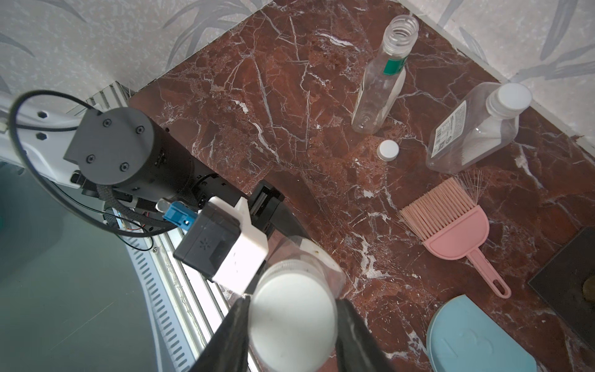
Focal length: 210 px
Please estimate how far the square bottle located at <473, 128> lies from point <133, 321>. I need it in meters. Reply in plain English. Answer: A string stretched from the square bottle located at <473, 128> to point <133, 321> would measure 0.661 meters.
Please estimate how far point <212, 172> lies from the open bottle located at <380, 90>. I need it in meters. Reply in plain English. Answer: A string stretched from point <212, 172> to the open bottle located at <380, 90> would measure 0.282 meters.
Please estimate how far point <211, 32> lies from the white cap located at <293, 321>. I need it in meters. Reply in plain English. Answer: A string stretched from point <211, 32> to the white cap located at <293, 321> would measure 0.748 meters.
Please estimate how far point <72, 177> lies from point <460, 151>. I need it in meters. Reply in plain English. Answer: A string stretched from point <72, 177> to point <460, 151> would measure 0.506 meters.
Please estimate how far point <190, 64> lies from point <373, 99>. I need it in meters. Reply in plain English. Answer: A string stretched from point <190, 64> to point <373, 99> would measure 0.483 meters.
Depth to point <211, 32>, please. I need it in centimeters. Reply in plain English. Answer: In camera coordinates, point <211, 32> has a depth of 61.4 centimeters.
